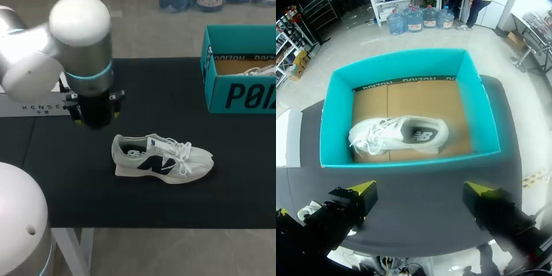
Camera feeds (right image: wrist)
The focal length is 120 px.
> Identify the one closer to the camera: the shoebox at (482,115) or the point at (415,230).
shoebox at (482,115)
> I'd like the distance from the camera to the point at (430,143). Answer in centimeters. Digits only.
28.0
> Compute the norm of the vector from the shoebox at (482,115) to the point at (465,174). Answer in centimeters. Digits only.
19.3
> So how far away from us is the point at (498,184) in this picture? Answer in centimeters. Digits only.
32.3
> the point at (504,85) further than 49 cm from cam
Yes.
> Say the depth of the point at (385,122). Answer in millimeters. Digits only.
286
